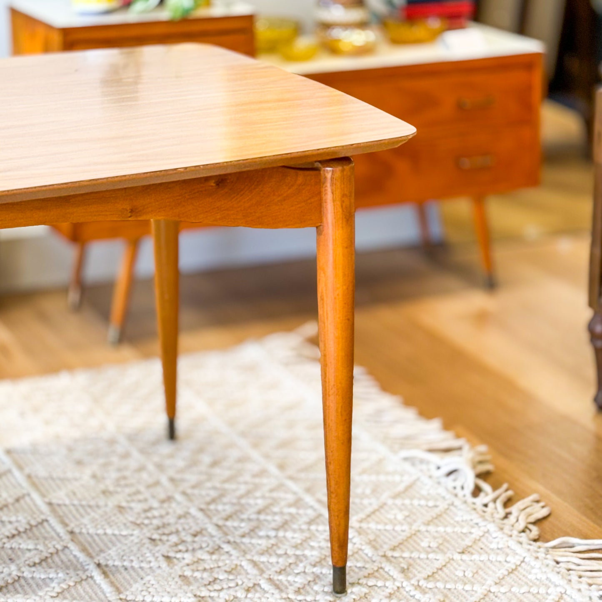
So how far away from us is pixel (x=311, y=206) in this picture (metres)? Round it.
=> That's 2.7 metres.
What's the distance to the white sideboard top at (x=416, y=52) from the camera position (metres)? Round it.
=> 4.0 metres.
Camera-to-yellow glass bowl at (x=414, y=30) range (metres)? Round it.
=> Estimated at 4.1 metres.
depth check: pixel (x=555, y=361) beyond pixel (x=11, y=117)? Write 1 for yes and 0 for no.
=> 1
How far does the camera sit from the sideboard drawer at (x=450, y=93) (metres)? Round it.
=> It's roughly 4.0 metres from the lens.
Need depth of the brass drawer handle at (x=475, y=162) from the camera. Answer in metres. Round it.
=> It's 4.0 metres away.
